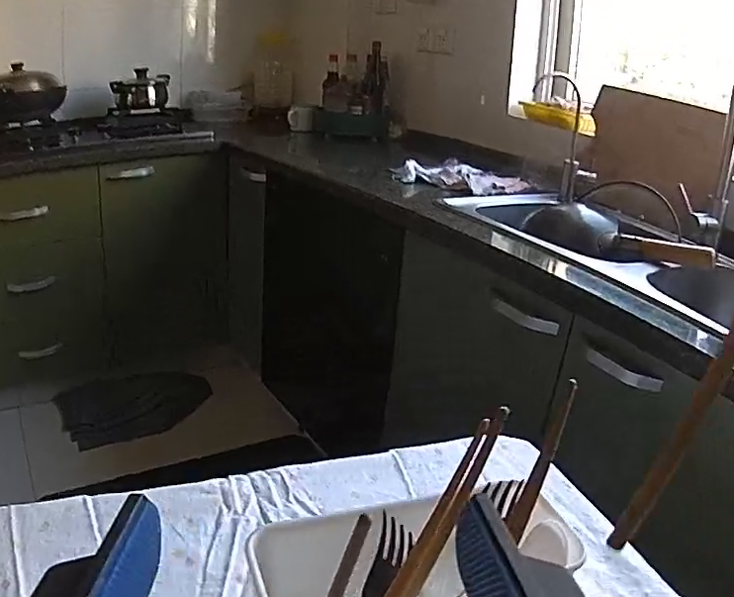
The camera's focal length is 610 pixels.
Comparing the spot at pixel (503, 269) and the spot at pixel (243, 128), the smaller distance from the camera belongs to the spot at pixel (503, 269).
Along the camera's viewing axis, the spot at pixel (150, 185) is 1.7 m out.
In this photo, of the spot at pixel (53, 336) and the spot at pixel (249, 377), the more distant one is the spot at pixel (249, 377).
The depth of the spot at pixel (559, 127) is 1.5 m.
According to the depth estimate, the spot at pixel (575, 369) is 0.8 m from the camera.
